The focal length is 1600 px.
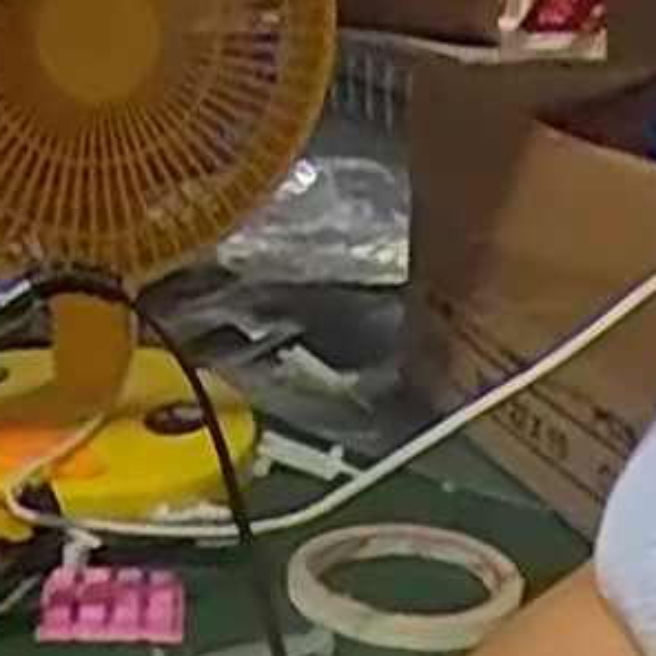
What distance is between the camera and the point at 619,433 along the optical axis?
2.359ft

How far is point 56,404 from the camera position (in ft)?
2.668

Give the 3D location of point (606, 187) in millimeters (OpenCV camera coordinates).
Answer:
(127, -64, 745)

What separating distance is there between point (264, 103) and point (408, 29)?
1138 mm

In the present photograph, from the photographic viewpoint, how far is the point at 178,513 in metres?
0.738

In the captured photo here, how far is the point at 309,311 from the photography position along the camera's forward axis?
3.105 feet

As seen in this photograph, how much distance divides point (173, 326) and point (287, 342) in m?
0.067

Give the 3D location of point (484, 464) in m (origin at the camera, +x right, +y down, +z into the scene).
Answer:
(0.077, 0.068, 0.793)

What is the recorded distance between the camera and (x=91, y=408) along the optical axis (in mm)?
815

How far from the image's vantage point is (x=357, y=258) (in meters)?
0.987

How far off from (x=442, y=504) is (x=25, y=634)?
0.235 m

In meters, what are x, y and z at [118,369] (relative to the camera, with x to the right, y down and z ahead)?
(-0.111, 0.022, 0.846)

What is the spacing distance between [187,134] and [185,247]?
0.061m

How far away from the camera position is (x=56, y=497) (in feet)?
2.276

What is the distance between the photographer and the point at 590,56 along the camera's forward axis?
1887 millimetres

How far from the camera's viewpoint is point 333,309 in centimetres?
95.2

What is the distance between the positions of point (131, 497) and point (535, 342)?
0.689 ft

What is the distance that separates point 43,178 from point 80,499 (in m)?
0.144
